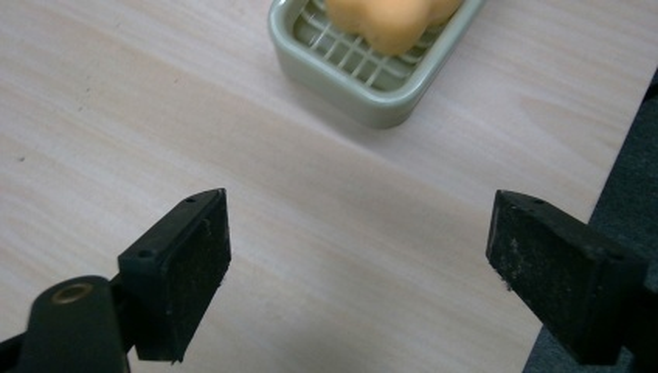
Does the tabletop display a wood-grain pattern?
Yes, it does.
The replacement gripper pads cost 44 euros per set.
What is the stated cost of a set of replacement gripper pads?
A set of replacement gripper pads costs 44 euros.
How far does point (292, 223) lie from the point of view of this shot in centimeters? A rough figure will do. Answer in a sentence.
It's 19 cm away.
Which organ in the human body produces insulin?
The pancreas.
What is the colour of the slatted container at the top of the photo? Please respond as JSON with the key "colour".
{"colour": "pale green"}
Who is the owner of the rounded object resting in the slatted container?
The photo does not show who owns the rounded object, so I cannot tell.
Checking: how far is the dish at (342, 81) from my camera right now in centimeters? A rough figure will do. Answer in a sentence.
That's 16 cm.
